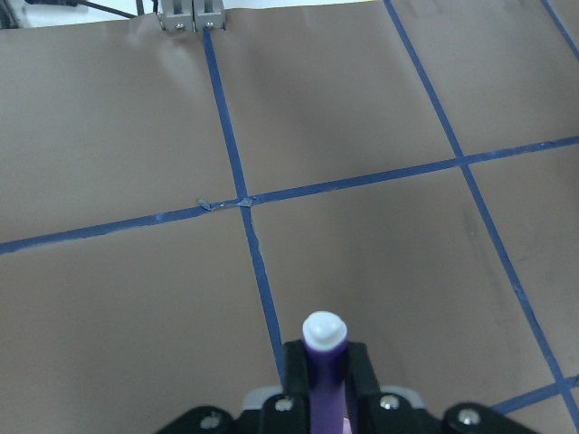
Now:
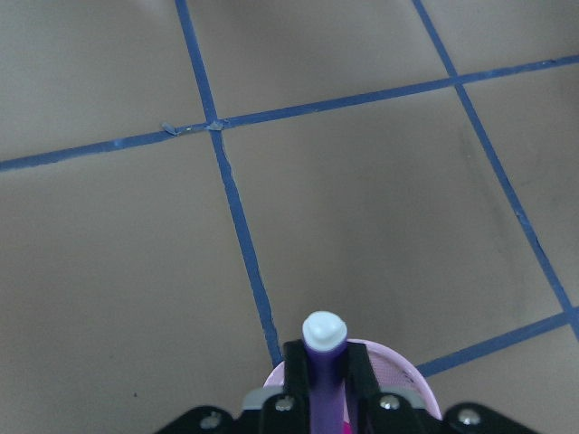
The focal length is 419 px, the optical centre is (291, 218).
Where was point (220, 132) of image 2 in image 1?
[249, 208]
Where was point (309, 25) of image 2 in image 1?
[331, 108]
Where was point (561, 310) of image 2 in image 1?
[553, 381]
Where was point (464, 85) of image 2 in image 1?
[469, 165]
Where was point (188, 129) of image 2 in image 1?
[221, 205]
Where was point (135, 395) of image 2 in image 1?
out of view
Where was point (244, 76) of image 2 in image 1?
[272, 155]
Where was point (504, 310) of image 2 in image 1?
[501, 380]
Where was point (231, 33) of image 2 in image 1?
[260, 115]
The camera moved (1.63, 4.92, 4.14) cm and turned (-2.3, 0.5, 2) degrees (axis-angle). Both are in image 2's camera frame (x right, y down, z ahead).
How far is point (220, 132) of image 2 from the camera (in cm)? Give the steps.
Same point in image 1: (249, 208)
Lens distortion: small
Corrected for the turn = (249, 208) rotated by (2.3, -0.5, -2) degrees = (245, 193)
Parallax in y = 193 - 132 = 61 px
Pixels from centre = 193 - 218 = -25 px
Depth = (focal length × move down - pixels from centre × move ahead) / parallax = (419 × 4.92 - (-25) × 4.14) / 61 = (2061.48 - (-103.5)) / 61 = 2164.98 / 61 = 35.5 cm
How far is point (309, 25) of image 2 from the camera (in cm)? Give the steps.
Same point in image 1: (331, 108)
Lens distortion: small
Corrected for the turn = (331, 108) rotated by (2.3, -0.5, -2) degrees = (324, 89)
Parallax in y = 89 - 25 = 64 px
Pixels from centre = 89 - 218 = -129 px
Depth = (focal length × move down - pixels from centre × move ahead) / parallax = (419 × 4.92 - (-129) × 4.14) / 64 = (2061.48 - (-534.06)) / 64 = 2595.54 / 64 = 40.6 cm
